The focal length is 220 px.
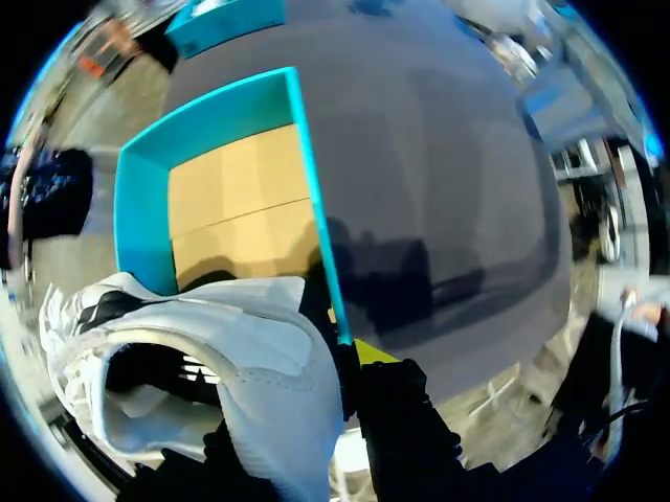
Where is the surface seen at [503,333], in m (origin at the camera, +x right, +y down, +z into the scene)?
(0.361, 0.164, 0.347)

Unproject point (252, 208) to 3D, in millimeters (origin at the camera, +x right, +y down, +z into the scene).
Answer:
(-130, -77, 337)

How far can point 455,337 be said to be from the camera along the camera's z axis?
1.138ft

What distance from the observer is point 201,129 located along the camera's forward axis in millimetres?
264

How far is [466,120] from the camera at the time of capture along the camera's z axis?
34.0 cm

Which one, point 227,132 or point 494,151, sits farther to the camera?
point 494,151

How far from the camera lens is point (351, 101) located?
0.34 m

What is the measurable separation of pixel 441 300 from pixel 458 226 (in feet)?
0.44

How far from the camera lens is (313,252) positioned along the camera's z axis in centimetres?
33.8

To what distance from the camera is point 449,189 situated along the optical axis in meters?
0.34

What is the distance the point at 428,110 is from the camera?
0.34m

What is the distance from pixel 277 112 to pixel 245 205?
162 mm

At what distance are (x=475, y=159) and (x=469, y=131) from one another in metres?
0.07

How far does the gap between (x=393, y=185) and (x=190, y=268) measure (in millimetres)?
380

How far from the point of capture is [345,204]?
1.121 feet

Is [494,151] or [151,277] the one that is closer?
[151,277]

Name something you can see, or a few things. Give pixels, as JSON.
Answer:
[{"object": "white shoe", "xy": [251, 357]}]

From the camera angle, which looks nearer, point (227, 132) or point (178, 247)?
point (227, 132)
